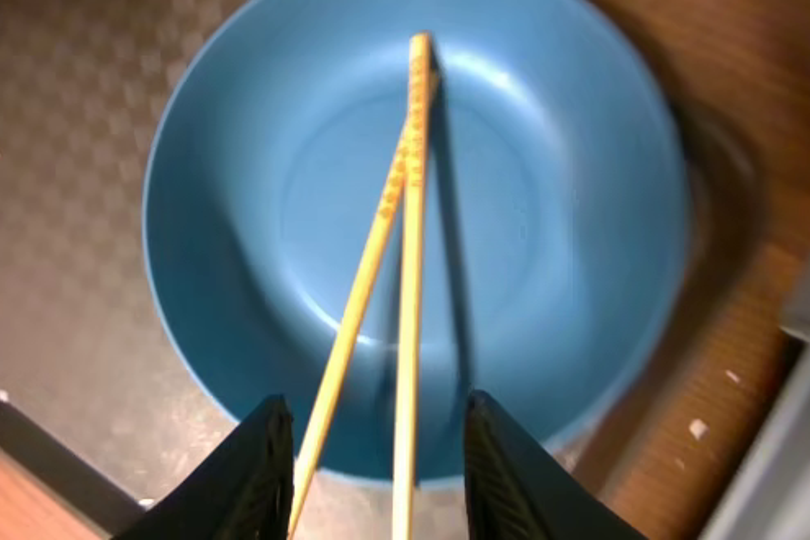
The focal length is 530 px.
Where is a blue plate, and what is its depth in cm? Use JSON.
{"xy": [549, 279], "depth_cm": 22.3}
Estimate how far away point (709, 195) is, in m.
0.219
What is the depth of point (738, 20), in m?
0.223
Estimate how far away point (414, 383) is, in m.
0.194
